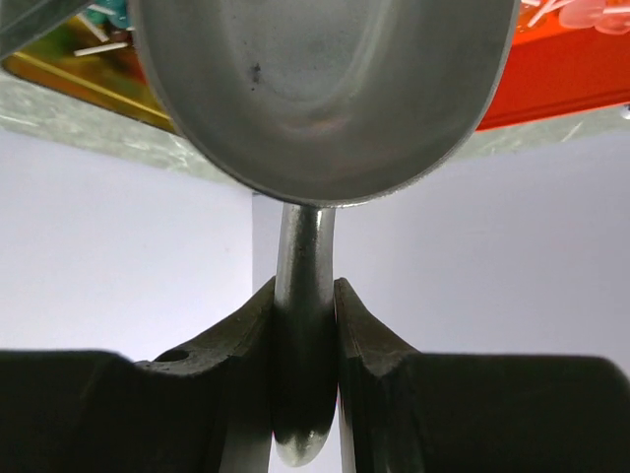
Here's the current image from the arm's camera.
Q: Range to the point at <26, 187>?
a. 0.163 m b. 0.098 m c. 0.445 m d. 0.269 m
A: c
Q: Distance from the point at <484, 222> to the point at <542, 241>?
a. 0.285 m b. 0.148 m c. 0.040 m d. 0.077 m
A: d
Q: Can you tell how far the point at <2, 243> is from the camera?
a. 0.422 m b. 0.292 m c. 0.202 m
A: a
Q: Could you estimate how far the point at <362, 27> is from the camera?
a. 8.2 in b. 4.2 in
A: b
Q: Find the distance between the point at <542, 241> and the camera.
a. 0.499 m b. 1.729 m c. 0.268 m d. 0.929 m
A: a
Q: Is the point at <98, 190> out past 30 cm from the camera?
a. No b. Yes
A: b
